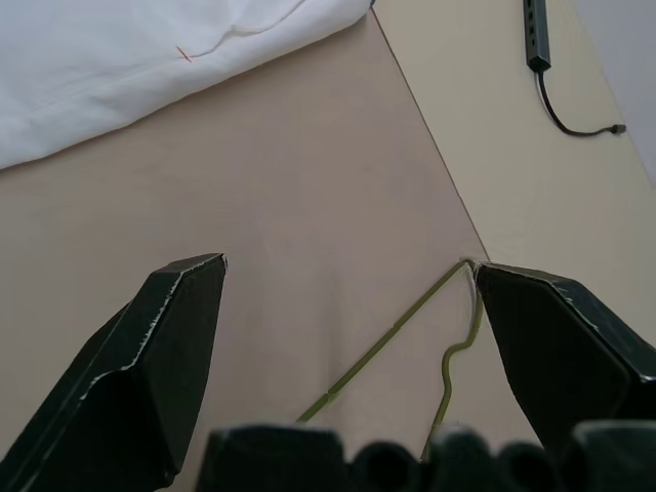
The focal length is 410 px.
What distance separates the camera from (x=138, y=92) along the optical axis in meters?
0.194

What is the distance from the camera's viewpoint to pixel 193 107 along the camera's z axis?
0.217 m

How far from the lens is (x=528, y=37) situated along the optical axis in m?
0.426

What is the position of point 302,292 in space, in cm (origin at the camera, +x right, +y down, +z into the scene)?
(-1.2, 2.7, 22.4)

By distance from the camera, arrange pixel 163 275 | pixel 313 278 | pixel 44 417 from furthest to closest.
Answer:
pixel 313 278, pixel 163 275, pixel 44 417

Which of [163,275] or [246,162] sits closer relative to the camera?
[163,275]

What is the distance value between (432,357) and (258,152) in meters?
0.166

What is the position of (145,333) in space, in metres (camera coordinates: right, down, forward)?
(-0.027, 0.014, 0.061)

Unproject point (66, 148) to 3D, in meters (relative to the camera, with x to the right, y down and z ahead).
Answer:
(-0.115, -0.042, 0.178)

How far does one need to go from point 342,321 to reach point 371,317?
21mm

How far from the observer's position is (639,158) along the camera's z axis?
1.849ft

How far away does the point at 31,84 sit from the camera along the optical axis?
170 mm

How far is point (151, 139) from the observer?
0.200m

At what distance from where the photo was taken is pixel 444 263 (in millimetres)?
296

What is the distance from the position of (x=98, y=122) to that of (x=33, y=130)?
0.086 ft

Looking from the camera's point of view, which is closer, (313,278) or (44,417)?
(44,417)

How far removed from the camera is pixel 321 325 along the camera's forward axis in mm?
224

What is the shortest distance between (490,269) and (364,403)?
0.154 meters

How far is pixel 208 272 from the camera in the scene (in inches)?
3.57

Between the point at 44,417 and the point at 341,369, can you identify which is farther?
the point at 341,369

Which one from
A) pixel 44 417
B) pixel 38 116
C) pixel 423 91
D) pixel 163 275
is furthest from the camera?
pixel 423 91

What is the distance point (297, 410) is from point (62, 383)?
16.2 centimetres

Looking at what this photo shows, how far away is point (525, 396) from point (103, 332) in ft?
0.256
